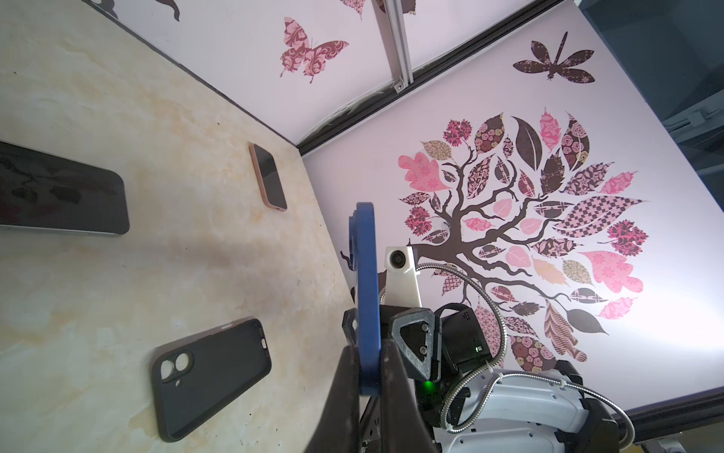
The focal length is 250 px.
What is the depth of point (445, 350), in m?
0.34
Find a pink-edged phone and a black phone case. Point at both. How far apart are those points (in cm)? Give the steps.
Pink-edged phone: pixel (265, 167), depth ~ 57.8 cm
Black phone case: pixel (230, 361), depth ~ 31.4 cm
Gap across the image ~ 27.9 cm
Depth gap = 57.8 - 31.4 = 26.4 cm
Distance = sqrt(gap across the image**2 + depth gap**2) = sqrt(27.9**2 + 26.4**2) = 38.4 cm
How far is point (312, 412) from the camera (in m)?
0.41
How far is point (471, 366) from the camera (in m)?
0.33
